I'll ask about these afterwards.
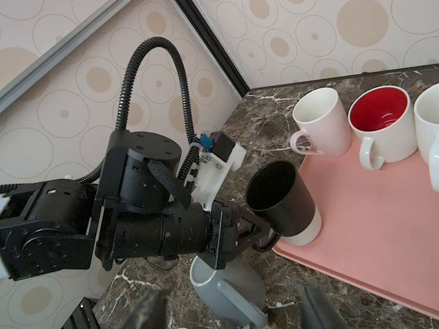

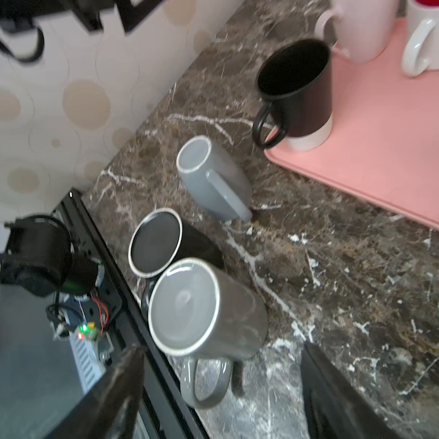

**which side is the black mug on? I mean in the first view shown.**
right

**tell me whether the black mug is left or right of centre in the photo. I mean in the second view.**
right

